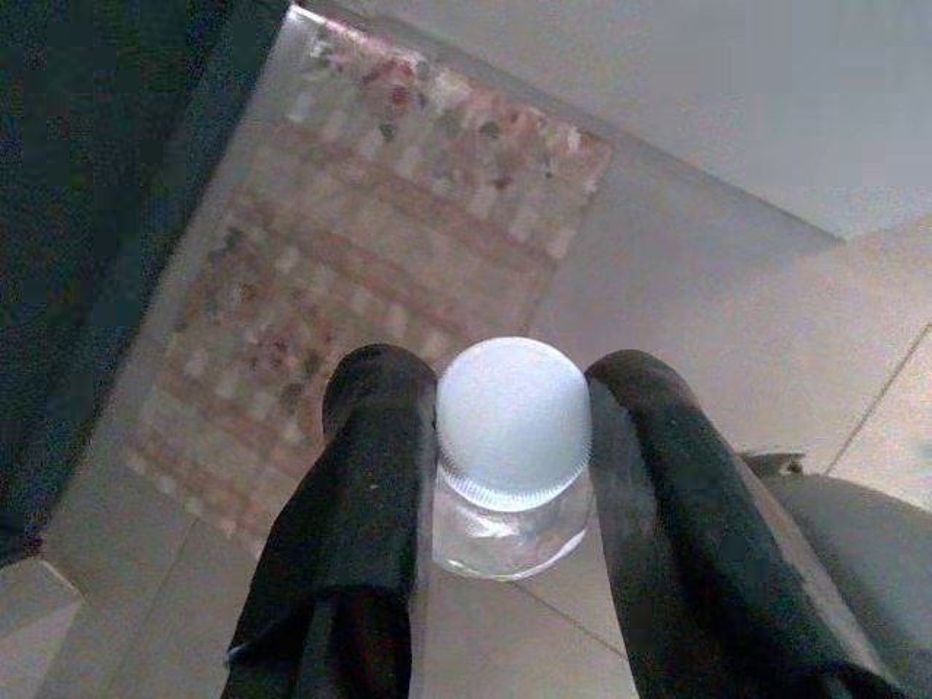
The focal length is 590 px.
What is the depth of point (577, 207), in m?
0.658
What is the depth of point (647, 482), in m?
0.068
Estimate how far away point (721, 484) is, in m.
0.063
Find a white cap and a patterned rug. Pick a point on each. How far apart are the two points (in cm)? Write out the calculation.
White cap: at (513, 399), depth ~ 9.6 cm
Patterned rug: at (405, 211), depth ~ 69.7 cm
Difference across the image ~ 19.3 cm
Depth difference = 69.7 - 9.6 = 60.1 cm
Distance = sqrt(difference across the image**2 + depth difference**2) = sqrt(19.3**2 + 60.1**2) = 63.1 cm
